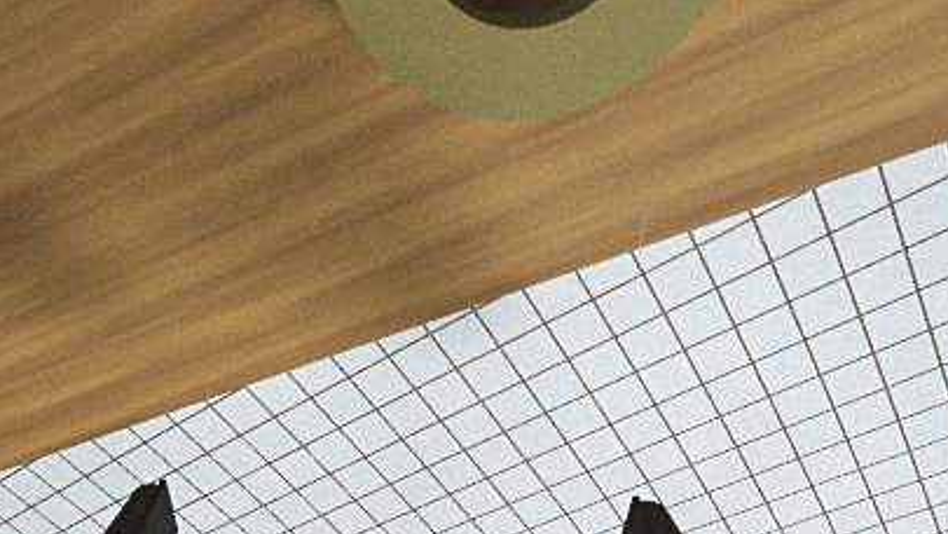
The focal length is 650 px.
Relative to the gripper, the spot at pixel [31, 329] is on the left.
The remaining forward travel before the fingers are even with the spot at pixel [31, 329] is 4.5cm.
